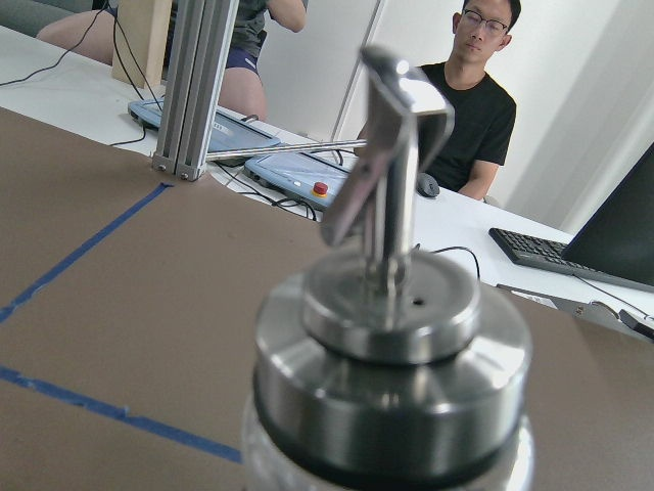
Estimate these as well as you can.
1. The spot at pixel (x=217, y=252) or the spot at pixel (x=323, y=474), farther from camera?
the spot at pixel (x=217, y=252)
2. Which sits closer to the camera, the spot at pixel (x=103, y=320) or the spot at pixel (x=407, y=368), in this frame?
the spot at pixel (x=407, y=368)
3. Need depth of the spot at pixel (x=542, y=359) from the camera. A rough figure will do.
around 23 in
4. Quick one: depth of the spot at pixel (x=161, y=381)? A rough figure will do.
around 15 in
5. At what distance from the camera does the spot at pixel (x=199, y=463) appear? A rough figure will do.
around 13 in
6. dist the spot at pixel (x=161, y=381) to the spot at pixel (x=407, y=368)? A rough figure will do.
around 11 in
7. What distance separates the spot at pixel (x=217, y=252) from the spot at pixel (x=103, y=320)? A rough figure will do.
around 7 in
